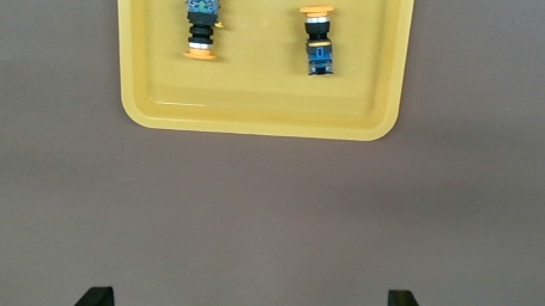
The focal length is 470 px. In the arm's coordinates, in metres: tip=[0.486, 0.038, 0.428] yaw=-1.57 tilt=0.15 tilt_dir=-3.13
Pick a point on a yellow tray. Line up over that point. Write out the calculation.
Yellow tray: pixel (260, 101)
Spot straight below the gripper: (273, 89)
Offset right in the image ≈ -0.017 m
Offset up in the image ≈ -0.016 m
Image right, in the arm's axes = (cos(yaw), sin(yaw)) = (cos(-1.57), sin(-1.57)) = (0.001, -1.000)
Image up, in the arm's axes = (-sin(yaw), cos(yaw)) = (1.000, 0.001)
Move = offset right × image right + offset up × image up = -0.017 × (0.001, -1.000) + (-0.016) × (1.000, 0.001) = (-0.016, 0.017) m
Target = tip + move = (0.486, 0.038) + (-0.016, 0.017) = (0.470, 0.055) m
Distance to move = √((-0.016)² + 0.017²) = 0.023 m
Lined up before the move (within 0.02 m)? 0.023 ≥ 0.02, so no
